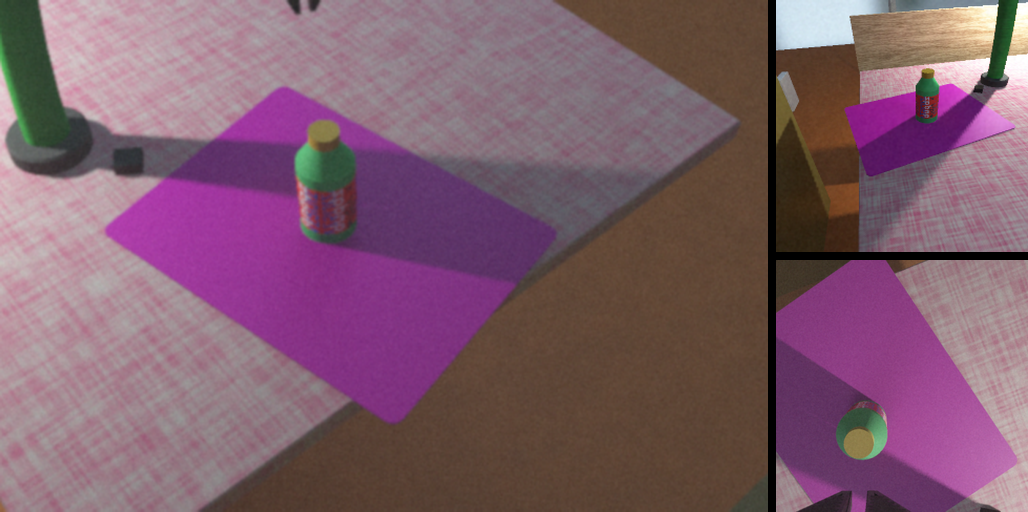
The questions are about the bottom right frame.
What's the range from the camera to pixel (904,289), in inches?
Roughly 15.9 in.
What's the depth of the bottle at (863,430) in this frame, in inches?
Roughly 11.1 in from the viewpoint.
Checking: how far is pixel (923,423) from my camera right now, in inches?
Its depth is about 16.4 in.
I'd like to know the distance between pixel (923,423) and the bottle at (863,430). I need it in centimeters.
Somewhere around 15.2 cm.
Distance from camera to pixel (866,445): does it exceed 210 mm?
yes
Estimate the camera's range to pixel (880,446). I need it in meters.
It's roughly 0.317 m from the lens.
